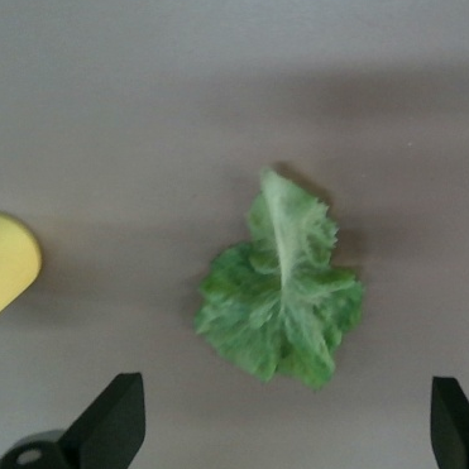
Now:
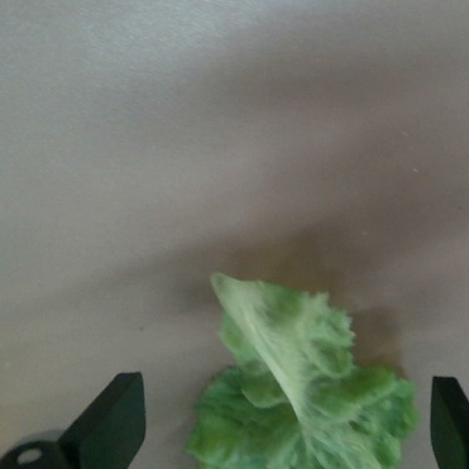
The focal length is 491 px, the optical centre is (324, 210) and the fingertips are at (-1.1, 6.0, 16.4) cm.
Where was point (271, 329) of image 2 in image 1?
[286, 215]
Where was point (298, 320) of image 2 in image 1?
[305, 216]
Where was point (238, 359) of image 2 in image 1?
[253, 236]
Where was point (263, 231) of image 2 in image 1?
[299, 152]
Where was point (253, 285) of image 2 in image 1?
[285, 181]
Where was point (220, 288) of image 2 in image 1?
[264, 176]
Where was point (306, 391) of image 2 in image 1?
[293, 269]
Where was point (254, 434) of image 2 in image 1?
[246, 292]
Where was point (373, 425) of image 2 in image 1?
[328, 314]
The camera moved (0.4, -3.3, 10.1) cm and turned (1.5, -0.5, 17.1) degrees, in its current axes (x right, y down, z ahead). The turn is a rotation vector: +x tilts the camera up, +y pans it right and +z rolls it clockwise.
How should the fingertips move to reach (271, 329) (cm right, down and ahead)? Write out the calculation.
Same point in image 1: (286, 215)
Lens distortion: small
With the camera's turn undone = (286, 215) rotated by (-1.5, 0.5, -17.1) degrees = (295, 238)
Disparity in y = 238 - 329 = -91 px
Pixels from centre = 238 - 210 = 28 px
Depth = (focal length × move down - pixels from centre × move ahead) / disparity = (491 × (-3.3) - 28 × 10.1) / (-91) = (-1620.3 - 282.8) / (-91) = -1903.1 / (-91) = 20.9 cm
Right of the camera = (x - centre x) × depth / focal length = (271 - 324) × 20.9 / 491 = -2.3 cm
Down from the camera = (y - centre y) × depth / focal length = (329 - 210) × 20.9 / 491 = 5.1 cm
Offset = (right, down, depth) - fingertips = (-2.3, 5.1, 20.9) - (-1.1, 6.0, 16.4) = (-1.2, -0.9, 4.5) cm
Is that point where the fingertips would close? no
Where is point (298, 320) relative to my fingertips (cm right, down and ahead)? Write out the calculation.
Same point in image 1: (305, 216)
Lens distortion: small
With the camera's turn undone = (305, 216) rotated by (-1.5, 0.5, -17.1) degrees = (314, 233)
Disparity in y = 233 - 320 = -87 px
Pixels from centre = 233 - 210 = 23 px
Depth = (focal length × move down - pixels from centre × move ahead) / disparity = (491 × (-3.3) - 23 × 10.1) / (-87) = (-1620.3 - 232.3) / (-87) = -1852.6 / (-87) = 21.3 cm
Right of the camera = (x - centre x) × depth / focal length = (298 - 324) × 21.3 / 491 = -1.1 cm
Down from the camera = (y - centre y) × depth / focal length = (320 - 210) × 21.3 / 491 = 4.8 cm
Offset = (right, down, depth) - fingertips = (-1.1, 4.8, 21.3) - (-1.1, 6.0, 16.4) = (0.0, -1.2, 4.9) cm
Is that point where the fingertips would close? no
